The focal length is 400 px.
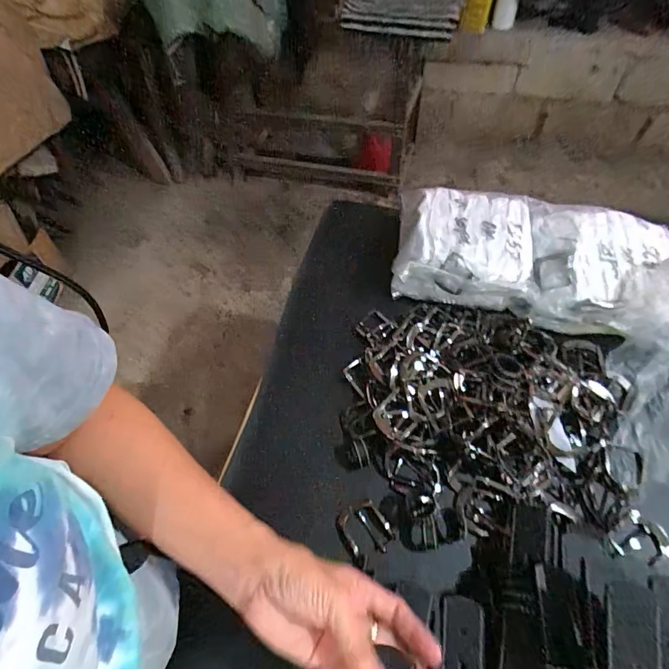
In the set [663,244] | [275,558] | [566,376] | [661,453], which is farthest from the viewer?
[663,244]

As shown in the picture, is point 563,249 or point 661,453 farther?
point 563,249

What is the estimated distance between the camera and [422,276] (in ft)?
1.78

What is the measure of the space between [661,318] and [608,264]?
0.09 m

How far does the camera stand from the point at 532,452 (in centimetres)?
44.6

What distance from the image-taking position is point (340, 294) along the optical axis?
1.935 feet

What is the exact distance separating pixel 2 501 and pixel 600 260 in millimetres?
622

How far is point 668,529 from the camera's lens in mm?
440

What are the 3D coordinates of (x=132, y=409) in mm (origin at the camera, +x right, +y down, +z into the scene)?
(-178, 65, 349)

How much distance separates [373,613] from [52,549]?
23.9 centimetres

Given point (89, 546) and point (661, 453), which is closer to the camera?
point (89, 546)

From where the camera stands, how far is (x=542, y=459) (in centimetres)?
44.5

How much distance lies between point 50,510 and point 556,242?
59.1 cm

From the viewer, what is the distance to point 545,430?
451 millimetres

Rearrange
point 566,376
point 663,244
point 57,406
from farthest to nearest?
point 663,244 > point 566,376 > point 57,406

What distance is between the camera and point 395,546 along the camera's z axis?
42.7 cm

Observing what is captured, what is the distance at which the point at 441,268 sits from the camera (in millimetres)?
527

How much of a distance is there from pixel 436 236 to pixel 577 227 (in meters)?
0.19

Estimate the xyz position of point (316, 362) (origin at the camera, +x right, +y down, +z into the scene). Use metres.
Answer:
(-0.024, 0.035, 0.522)

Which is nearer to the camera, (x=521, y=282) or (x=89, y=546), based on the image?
(x=89, y=546)

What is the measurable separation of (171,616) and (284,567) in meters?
0.14

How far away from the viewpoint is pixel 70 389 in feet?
0.85

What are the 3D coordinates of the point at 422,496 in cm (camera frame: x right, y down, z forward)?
(9.4, 17.3, 44.9)
